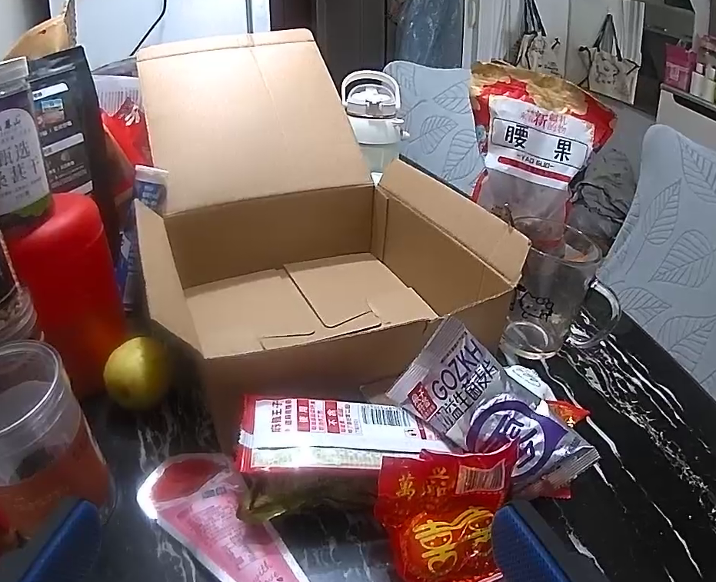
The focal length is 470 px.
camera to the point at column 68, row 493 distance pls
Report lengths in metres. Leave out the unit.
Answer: 0.210
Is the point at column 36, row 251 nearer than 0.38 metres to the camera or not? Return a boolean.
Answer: True
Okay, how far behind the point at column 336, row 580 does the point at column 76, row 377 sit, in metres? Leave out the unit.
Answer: 0.083
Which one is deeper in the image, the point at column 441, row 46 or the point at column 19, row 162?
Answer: point at column 441, row 46
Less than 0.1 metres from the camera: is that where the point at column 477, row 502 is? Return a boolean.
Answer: False
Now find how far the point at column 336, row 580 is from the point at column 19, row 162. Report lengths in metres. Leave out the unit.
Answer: 0.324
